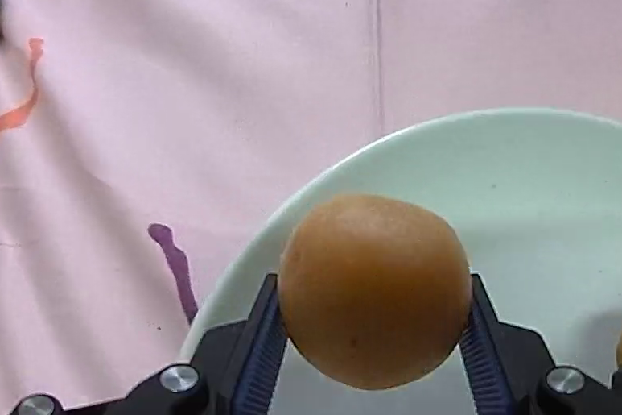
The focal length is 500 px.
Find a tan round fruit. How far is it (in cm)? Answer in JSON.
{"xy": [372, 282], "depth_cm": 9.2}
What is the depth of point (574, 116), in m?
0.185
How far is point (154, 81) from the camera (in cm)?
22.4
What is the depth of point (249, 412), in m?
0.078
